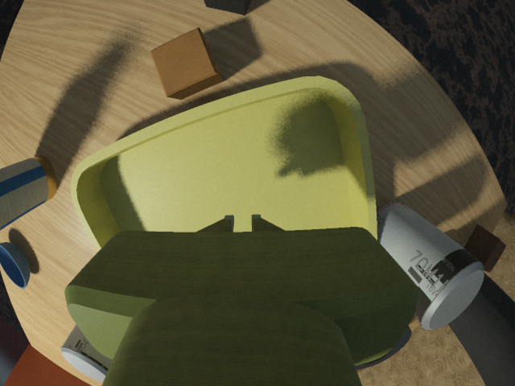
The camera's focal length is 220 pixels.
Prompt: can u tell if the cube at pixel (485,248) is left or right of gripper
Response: Right.

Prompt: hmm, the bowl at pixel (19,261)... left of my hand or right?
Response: Left.

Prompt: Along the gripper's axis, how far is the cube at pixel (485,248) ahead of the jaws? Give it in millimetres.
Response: 11 mm.

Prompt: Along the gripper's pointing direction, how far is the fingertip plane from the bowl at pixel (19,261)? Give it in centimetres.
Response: 1.8 cm.

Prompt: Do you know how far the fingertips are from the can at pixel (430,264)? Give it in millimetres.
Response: 141 mm.

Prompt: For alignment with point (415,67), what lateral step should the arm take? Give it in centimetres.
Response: Right by 17.0 cm.

